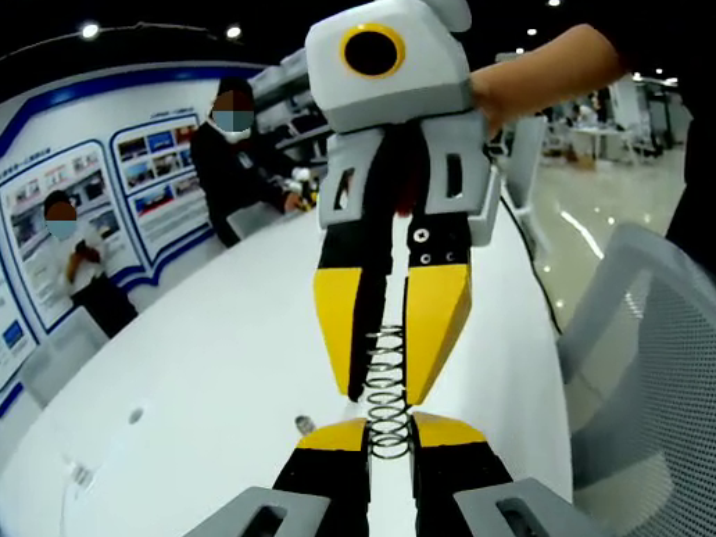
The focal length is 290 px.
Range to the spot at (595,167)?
3.291 m.
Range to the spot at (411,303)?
0.095 m.
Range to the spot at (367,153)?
0.138 m.
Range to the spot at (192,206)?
2.228 m.
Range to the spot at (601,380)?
0.204 m.
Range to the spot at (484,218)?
0.101 m.
